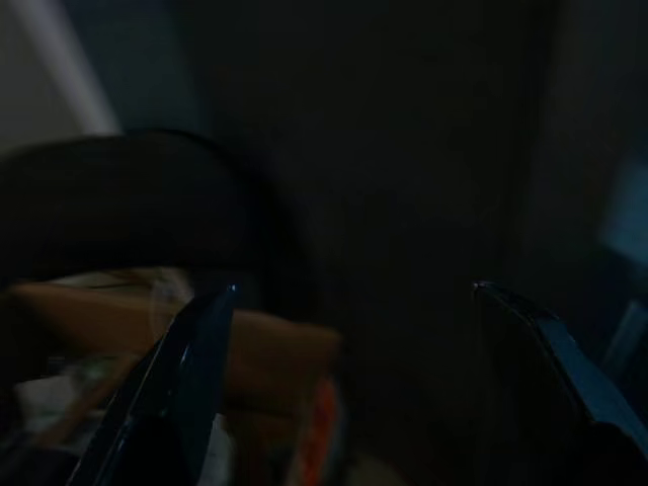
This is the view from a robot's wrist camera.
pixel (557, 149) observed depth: 250 mm
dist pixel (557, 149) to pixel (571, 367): 217 mm
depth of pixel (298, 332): 413 mm
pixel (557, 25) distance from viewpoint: 219 mm
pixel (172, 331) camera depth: 83 mm
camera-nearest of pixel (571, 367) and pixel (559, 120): pixel (571, 367)
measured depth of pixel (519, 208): 296 mm
